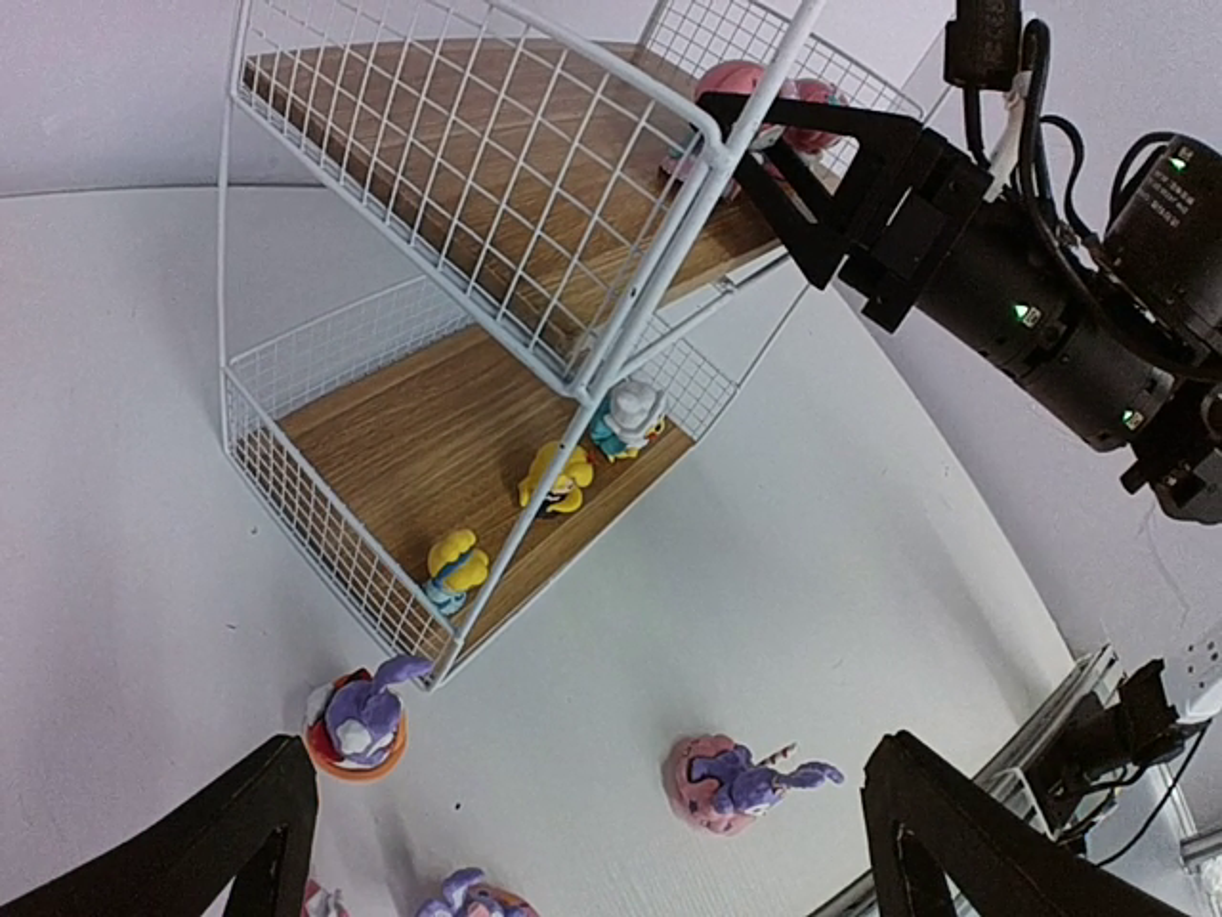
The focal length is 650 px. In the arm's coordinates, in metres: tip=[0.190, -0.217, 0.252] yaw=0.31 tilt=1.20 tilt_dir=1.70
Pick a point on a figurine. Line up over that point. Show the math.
Figurine: pixel (455, 562)
Spot straight below the gripper: (379, 860)
Error right in the image ~ 0.011 m
Error up in the image ~ 0.148 m
Image right, in the arm's axes = (cos(yaw), sin(yaw)) = (cos(0.31), sin(0.31)) = (0.952, 0.305)
Image up, in the arm's axes = (-sin(yaw), cos(yaw)) = (-0.305, 0.952)
Move = error right * image right + error up * image up = 0.011 * (0.952, 0.305) + 0.148 * (-0.305, 0.952) = (-0.035, 0.144) m
Goal = tip + move = (0.190, -0.217) + (-0.035, 0.144) = (0.155, -0.073) m
Distance to move = sqrt((-0.035)**2 + 0.144**2) = 0.148 m
Lined up before the move (within 0.02 m)? 0.148 >= 0.02, so no
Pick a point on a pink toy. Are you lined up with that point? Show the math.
Pink toy: pixel (808, 144)
Spot straight below the gripper: (379, 860)
Error right in the image ~ 0.097 m
Error up in the image ~ 0.268 m
Image right, in the arm's axes = (cos(yaw), sin(yaw)) = (cos(0.31), sin(0.31)) = (0.952, 0.305)
Image up, in the arm's axes = (-sin(yaw), cos(yaw)) = (-0.305, 0.952)
Move = error right * image right + error up * image up = 0.097 * (0.952, 0.305) + 0.268 * (-0.305, 0.952) = (0.011, 0.285) m
Goal = tip + move = (0.190, -0.217) + (0.011, 0.285) = (0.201, 0.068) m
Distance to move = sqrt(0.011**2 + 0.285**2) = 0.285 m
Lined up (within 0.02 m)? 0.285 >= 0.02, so no
